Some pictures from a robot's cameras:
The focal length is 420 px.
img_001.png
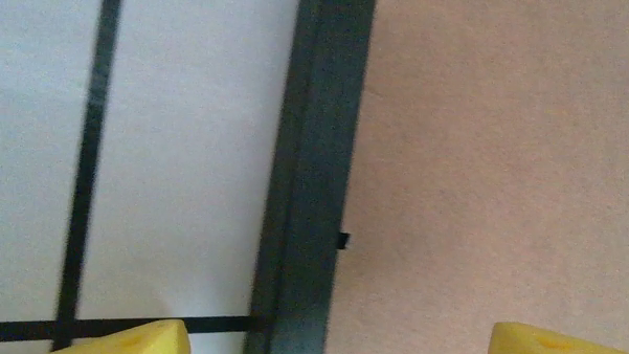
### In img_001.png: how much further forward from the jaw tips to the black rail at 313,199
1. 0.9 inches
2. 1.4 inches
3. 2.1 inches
1

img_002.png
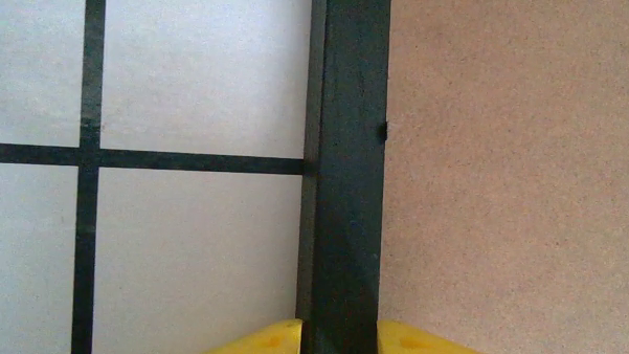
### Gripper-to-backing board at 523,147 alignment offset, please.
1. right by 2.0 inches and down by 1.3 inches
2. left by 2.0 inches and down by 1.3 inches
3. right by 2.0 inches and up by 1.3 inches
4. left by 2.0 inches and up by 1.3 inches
3

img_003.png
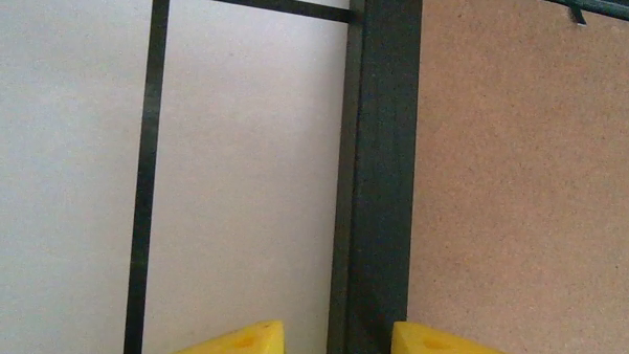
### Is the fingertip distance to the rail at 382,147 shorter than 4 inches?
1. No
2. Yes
2

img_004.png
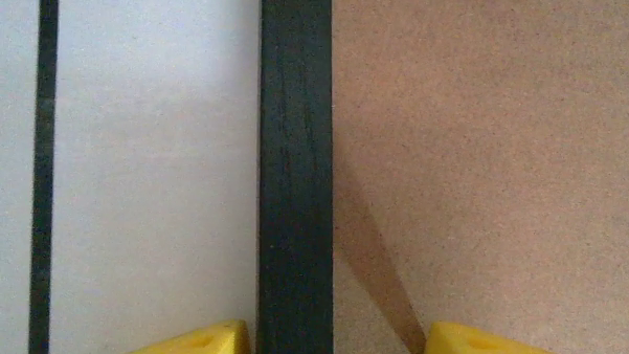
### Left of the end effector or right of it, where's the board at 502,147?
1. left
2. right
2

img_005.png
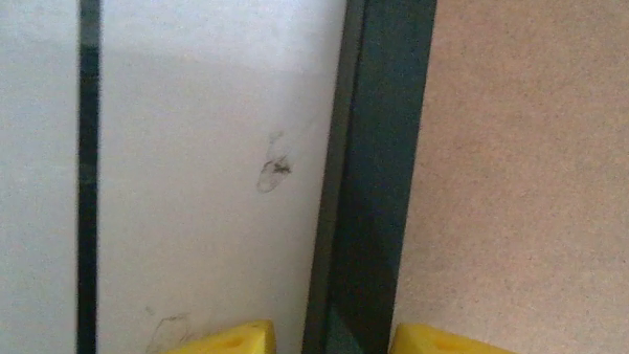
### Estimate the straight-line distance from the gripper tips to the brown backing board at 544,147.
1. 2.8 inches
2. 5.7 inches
1

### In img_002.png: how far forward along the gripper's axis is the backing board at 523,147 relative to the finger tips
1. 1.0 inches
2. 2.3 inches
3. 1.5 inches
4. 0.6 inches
3

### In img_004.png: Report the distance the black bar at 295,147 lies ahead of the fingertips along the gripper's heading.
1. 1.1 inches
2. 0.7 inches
2

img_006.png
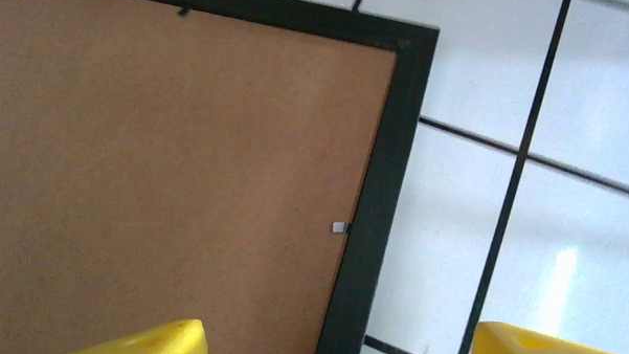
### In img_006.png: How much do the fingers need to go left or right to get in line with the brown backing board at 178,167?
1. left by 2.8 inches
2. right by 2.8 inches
1

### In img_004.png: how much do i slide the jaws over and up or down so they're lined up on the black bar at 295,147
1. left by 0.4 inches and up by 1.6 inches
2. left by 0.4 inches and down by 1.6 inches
1

